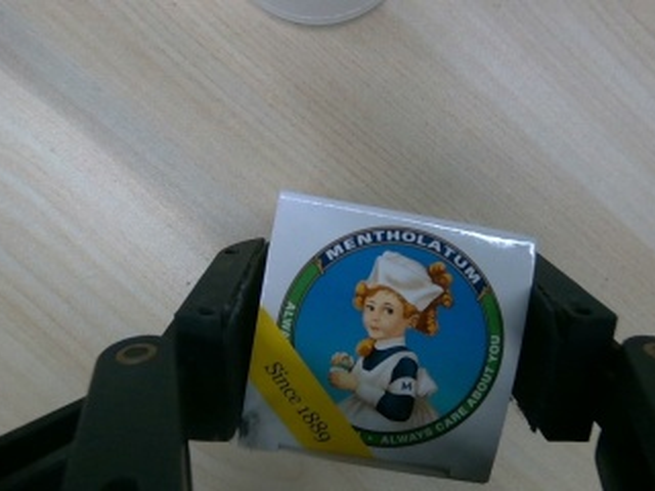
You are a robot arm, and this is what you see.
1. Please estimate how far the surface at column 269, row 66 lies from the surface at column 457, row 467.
115 mm.
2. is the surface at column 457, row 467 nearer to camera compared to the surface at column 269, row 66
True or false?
True.
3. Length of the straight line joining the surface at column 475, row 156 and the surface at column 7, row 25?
144 mm.
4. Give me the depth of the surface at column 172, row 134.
134 mm.
